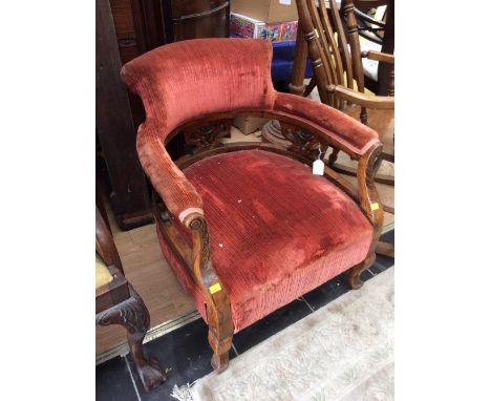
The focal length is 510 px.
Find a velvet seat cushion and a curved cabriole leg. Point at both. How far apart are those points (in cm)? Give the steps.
Velvet seat cushion: at (271, 230), depth ≈ 131.6 cm
Curved cabriole leg: at (134, 335), depth ≈ 126.3 cm
Gap in the image plane ≈ 42.8 cm
Depth gap = 131.6 − 126.3 = 5.3 cm
Distance = √(gap in the image plane² + depth gap²) = √(42.8² + 5.3²) = 43.1 cm
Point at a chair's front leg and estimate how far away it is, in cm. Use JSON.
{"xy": [212, 293], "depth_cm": 118.7}
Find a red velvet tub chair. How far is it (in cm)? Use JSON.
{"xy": [251, 187], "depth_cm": 144.7}
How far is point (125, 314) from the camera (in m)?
1.183
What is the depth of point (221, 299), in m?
1.199
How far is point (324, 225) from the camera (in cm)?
135.5
